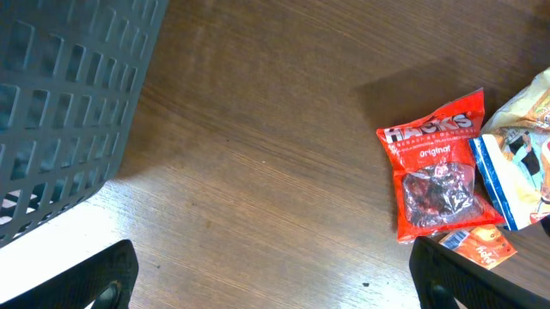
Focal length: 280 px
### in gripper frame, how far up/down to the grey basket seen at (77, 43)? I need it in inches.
2.3 inches up

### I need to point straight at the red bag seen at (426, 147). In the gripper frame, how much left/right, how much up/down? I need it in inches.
6.4 inches to the right / 2.1 inches down

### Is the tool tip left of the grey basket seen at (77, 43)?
No

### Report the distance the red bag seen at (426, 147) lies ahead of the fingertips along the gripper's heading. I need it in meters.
0.203 meters

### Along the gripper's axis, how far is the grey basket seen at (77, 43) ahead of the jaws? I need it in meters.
0.140 meters

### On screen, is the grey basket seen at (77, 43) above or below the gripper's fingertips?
Above

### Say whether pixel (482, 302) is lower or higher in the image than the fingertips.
Lower

